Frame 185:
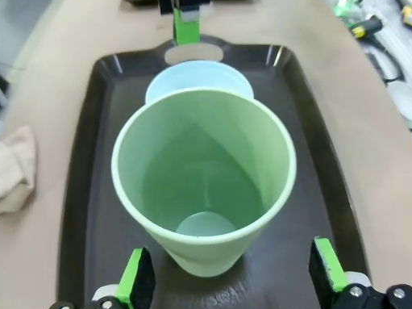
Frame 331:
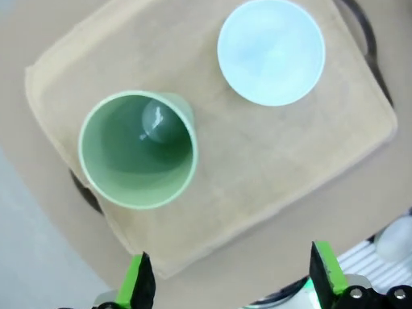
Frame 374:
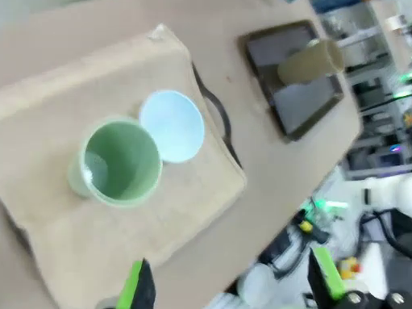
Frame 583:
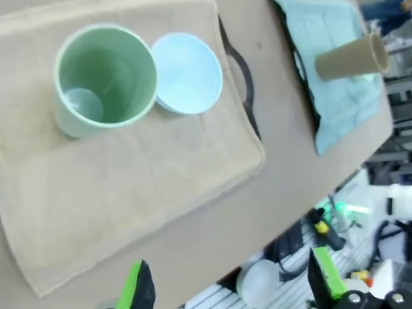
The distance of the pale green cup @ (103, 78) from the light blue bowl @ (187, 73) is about 125 mm.
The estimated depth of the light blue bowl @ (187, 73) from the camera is 389 mm.
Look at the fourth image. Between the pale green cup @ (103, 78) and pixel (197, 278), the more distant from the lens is pixel (197, 278).
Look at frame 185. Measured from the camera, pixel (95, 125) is 340 mm away.
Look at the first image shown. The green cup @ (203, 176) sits 208 mm from the camera.
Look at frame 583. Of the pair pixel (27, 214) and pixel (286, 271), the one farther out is pixel (286, 271).
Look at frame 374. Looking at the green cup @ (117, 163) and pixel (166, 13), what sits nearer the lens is the green cup @ (117, 163).
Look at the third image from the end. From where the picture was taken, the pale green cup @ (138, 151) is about 309 mm away.
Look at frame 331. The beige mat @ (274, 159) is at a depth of 365 mm.
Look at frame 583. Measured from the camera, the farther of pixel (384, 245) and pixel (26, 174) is pixel (384, 245).
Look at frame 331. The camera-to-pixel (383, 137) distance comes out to 352 mm.
